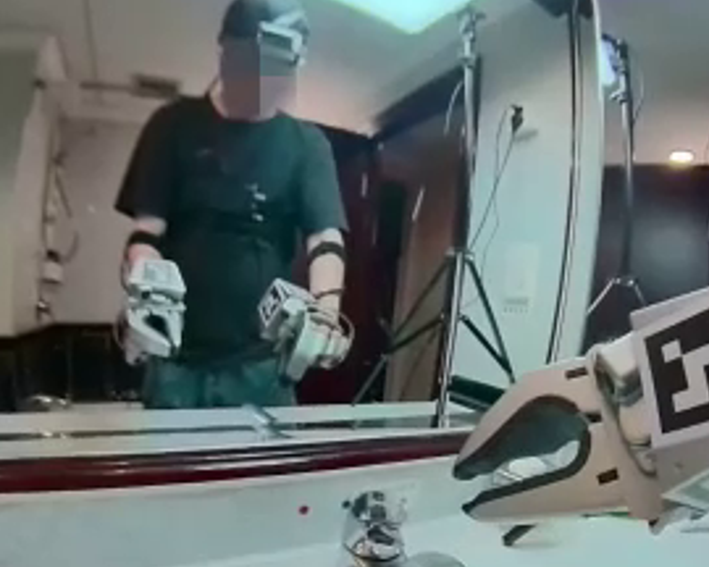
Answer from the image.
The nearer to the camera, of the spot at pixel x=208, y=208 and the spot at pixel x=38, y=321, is the spot at pixel x=208, y=208.
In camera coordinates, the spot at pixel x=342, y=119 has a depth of 1.96m.
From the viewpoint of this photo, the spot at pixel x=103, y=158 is 1.80m away.
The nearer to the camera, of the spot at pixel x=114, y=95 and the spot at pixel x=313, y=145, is the spot at pixel x=313, y=145.
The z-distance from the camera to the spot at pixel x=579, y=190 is 0.97m.
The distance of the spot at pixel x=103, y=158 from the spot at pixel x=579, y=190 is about 1.99m.
